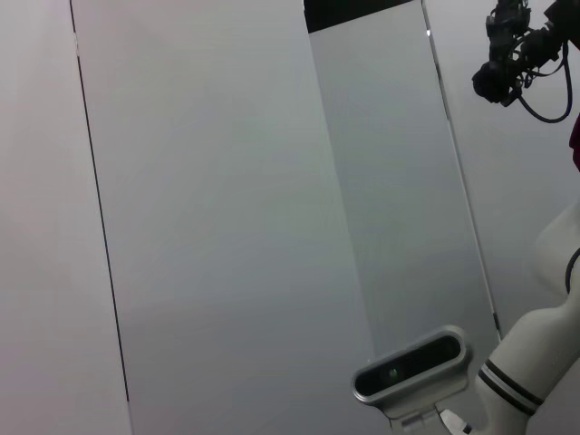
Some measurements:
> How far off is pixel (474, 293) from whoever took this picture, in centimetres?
Approx. 130.7 centimetres
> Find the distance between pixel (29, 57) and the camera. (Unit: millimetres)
Approx. 755 millimetres
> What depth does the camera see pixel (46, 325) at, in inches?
Approx. 26.5 inches
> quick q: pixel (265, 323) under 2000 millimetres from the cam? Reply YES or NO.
YES
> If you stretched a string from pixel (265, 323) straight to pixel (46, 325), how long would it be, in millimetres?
Approx. 288 millimetres
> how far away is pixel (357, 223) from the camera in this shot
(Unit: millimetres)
Approx. 1379 millimetres
